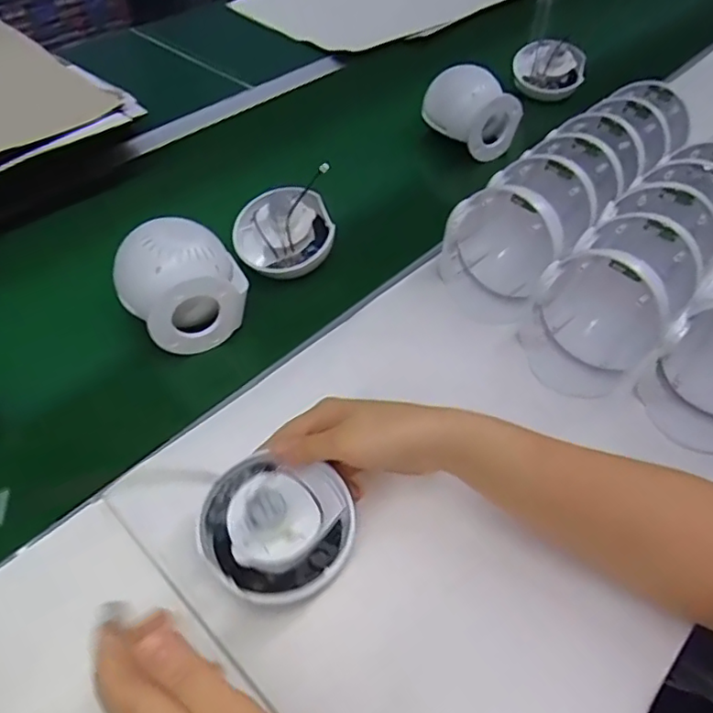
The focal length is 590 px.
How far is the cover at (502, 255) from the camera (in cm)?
59.9
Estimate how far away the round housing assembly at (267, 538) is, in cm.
41.3
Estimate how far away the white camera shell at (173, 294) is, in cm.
56.4
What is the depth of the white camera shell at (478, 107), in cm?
80.5
